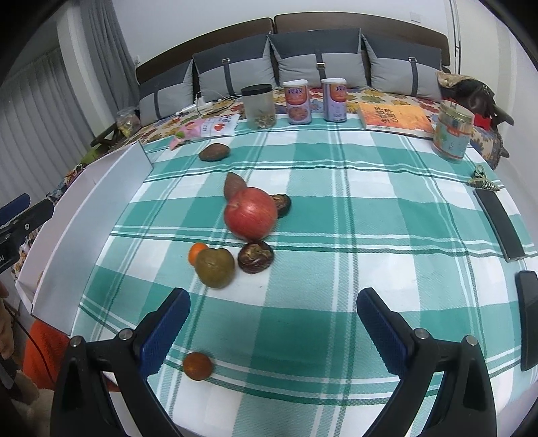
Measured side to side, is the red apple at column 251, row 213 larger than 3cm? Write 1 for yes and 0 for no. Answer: 1
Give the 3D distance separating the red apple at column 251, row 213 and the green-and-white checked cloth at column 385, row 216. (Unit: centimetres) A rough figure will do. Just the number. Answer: 19
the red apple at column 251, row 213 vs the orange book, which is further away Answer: orange book
